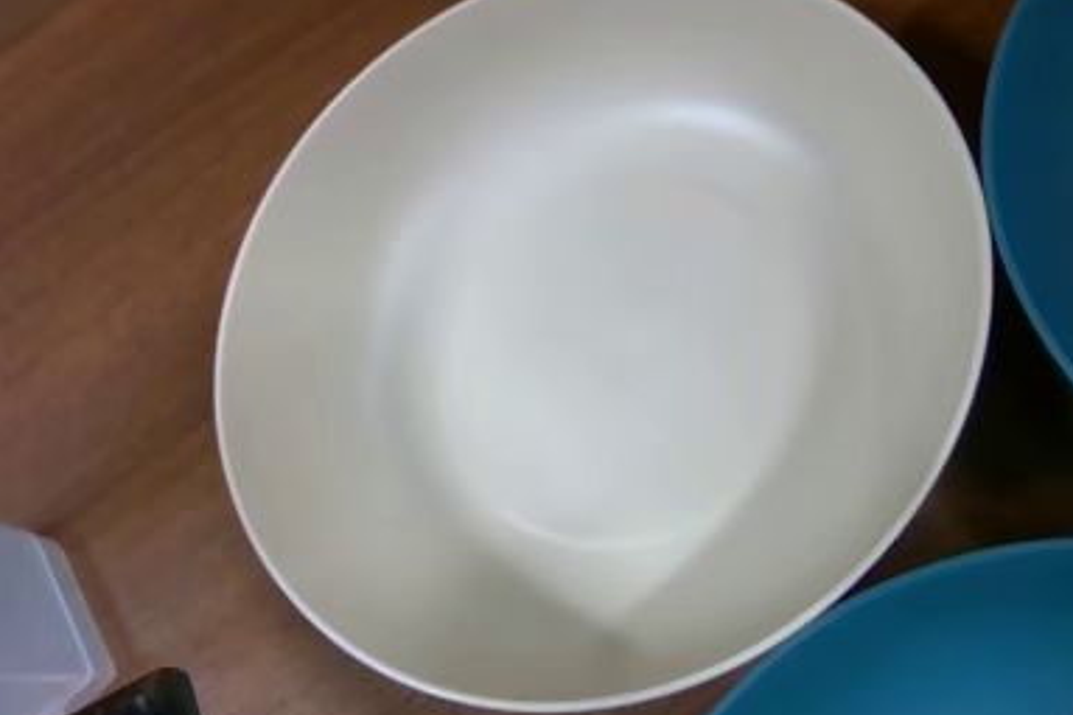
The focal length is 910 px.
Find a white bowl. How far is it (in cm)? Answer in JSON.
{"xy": [609, 293], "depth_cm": 27.7}
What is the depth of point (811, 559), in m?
0.215
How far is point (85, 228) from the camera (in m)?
0.350
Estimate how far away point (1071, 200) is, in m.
0.236
